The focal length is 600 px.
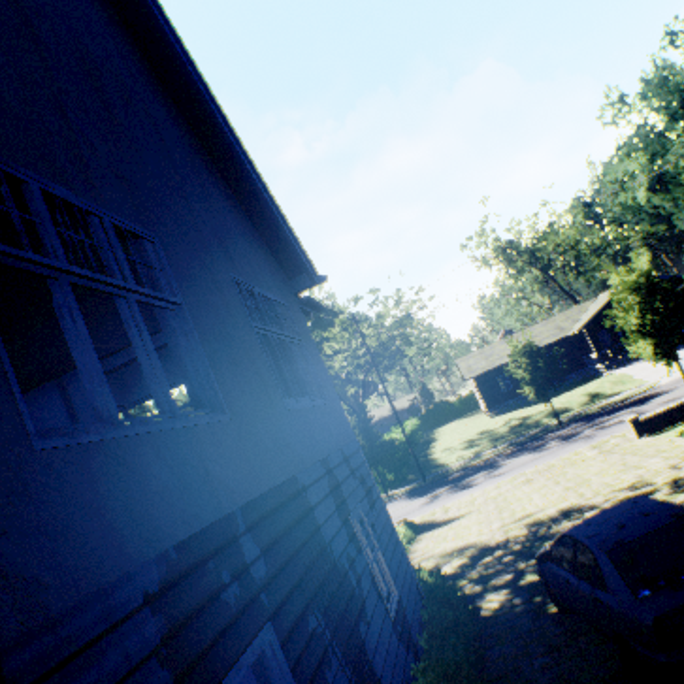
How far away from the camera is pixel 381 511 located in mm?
11253

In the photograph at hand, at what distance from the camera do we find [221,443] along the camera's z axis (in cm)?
565

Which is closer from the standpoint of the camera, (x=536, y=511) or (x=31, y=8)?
(x=31, y=8)

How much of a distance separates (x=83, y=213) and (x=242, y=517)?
290cm

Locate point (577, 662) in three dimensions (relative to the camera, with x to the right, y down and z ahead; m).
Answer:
(3.30, 4.47, 8.21)

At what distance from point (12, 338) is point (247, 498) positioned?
28.6 feet

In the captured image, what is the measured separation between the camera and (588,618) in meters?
8.16

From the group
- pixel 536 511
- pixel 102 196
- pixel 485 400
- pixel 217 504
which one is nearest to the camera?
pixel 217 504

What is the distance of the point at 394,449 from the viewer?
43787mm

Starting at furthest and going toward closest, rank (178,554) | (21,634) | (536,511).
(536,511) > (178,554) > (21,634)

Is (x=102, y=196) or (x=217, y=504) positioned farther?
(x=102, y=196)

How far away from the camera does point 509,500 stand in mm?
22529

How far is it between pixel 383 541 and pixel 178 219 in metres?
6.30

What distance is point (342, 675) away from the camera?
5.93 meters

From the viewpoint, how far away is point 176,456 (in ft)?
15.5

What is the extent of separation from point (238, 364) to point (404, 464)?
126 ft

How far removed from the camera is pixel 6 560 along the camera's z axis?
2807mm

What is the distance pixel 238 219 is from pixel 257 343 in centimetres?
319

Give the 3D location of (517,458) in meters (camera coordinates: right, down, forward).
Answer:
(9.73, 6.47, 32.75)

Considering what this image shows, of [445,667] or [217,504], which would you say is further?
[445,667]

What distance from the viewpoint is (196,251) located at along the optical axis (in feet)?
24.6

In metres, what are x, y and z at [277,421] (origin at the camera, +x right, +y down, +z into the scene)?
(-0.79, 1.00, 7.60)

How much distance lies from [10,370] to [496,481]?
28.1 metres
